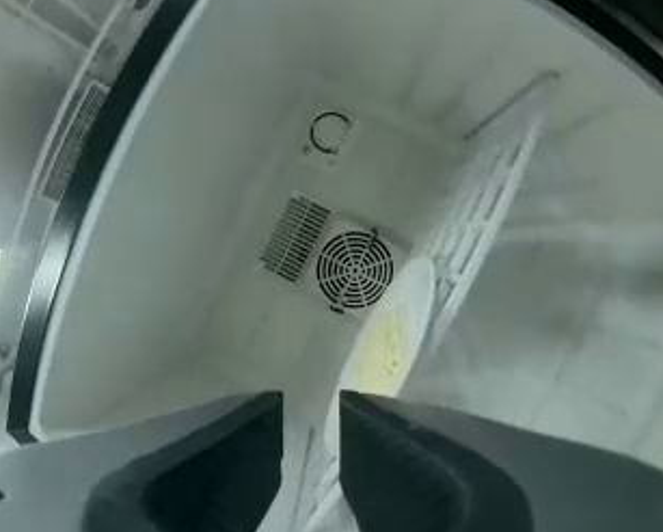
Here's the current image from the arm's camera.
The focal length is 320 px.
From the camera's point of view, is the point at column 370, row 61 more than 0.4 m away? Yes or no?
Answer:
no
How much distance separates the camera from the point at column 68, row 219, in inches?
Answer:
Roughly 5.6 in.
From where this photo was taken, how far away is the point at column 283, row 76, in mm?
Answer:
It's roughly 255 mm from the lens.
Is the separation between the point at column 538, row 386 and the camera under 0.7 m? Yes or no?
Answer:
yes
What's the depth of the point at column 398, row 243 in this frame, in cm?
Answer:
I'd estimate 32.5 cm.
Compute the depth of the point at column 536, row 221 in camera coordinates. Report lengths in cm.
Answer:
31.8 cm.
